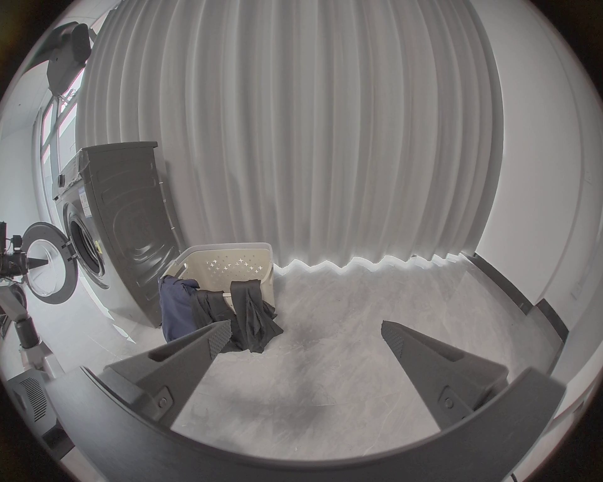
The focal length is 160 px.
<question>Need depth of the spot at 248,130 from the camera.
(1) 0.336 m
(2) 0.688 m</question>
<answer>2</answer>
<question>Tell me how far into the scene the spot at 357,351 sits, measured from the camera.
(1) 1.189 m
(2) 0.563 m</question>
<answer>2</answer>
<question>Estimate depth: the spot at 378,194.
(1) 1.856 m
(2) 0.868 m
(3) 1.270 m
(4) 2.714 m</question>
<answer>2</answer>
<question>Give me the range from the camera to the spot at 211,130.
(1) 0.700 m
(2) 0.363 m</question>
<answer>1</answer>
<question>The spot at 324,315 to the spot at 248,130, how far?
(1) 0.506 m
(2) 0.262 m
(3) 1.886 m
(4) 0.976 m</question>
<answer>4</answer>
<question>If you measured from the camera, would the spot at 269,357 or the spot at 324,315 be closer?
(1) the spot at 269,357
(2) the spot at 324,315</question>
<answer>1</answer>
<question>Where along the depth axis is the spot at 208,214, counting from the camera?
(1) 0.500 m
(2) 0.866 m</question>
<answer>2</answer>
